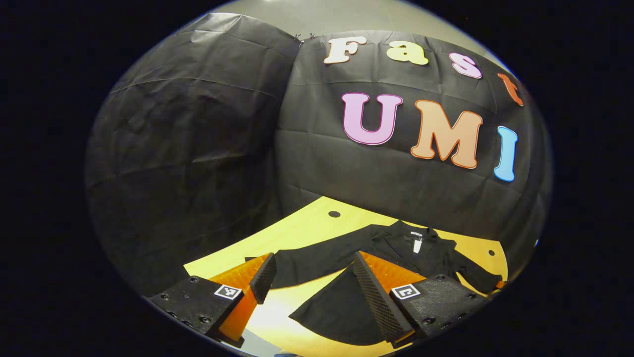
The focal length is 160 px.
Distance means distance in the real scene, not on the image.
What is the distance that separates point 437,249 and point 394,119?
2.121ft

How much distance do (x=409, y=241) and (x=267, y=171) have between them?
2.888 feet

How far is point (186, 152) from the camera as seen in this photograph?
48.8 centimetres

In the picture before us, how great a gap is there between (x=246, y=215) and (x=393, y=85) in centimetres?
115.5

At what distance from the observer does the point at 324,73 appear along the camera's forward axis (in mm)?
747

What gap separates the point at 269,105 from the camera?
32.65 inches

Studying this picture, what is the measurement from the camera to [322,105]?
0.81 metres

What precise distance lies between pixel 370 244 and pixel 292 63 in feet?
4.30

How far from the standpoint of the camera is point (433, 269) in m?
0.29

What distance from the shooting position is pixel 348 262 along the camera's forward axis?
366mm

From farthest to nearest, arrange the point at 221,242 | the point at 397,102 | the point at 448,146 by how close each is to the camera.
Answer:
the point at 221,242, the point at 397,102, the point at 448,146

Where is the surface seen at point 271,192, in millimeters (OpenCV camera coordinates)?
(-310, 95, 1030)

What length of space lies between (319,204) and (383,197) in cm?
31.3

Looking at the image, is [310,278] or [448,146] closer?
[310,278]

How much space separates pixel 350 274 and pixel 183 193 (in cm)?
73.0

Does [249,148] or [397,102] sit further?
[249,148]

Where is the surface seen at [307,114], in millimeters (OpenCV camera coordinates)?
(-53, -446, 858)

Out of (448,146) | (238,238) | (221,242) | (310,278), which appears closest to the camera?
(310,278)

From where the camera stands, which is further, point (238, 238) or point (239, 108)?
point (238, 238)

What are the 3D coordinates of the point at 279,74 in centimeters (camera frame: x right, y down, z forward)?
(-24.7, -79.0, 78.3)

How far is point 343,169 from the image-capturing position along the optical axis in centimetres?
80.6

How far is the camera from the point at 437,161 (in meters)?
0.54

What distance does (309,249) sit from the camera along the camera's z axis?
16.35 inches
